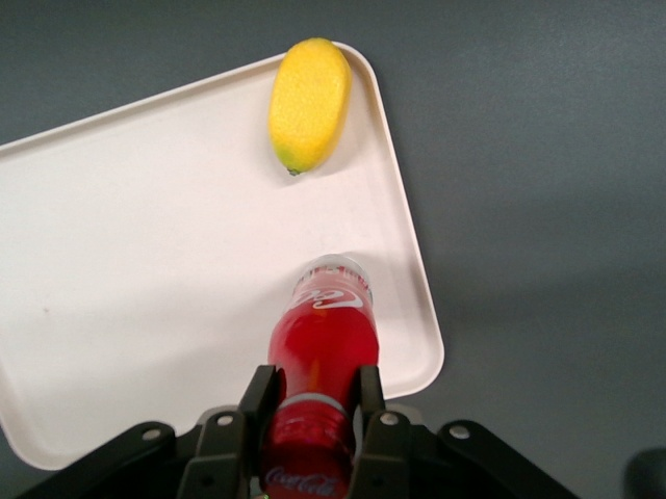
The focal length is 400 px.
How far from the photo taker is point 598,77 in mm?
271

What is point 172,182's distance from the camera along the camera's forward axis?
0.30 metres

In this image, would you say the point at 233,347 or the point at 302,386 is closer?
the point at 302,386

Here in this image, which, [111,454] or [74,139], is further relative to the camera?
[74,139]

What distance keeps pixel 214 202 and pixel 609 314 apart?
12.15 inches

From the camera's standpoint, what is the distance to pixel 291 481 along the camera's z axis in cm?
11.0

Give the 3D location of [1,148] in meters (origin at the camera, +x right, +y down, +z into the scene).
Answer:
(-0.252, -0.077, 0.298)

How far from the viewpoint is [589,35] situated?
267mm

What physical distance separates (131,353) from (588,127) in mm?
386

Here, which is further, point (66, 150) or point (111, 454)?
point (66, 150)

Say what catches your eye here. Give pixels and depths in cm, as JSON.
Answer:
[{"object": "bottle", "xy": [325, 339], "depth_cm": 15.1}, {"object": "cream-beige tray", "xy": [125, 261], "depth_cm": 31.2}]

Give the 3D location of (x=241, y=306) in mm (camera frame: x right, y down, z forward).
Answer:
(-75, 44, 313)

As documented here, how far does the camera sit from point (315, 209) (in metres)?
0.30

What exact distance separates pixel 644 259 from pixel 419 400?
0.650 feet

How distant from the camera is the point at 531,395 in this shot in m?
0.32

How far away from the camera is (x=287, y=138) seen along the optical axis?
249mm

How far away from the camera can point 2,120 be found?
29.8cm
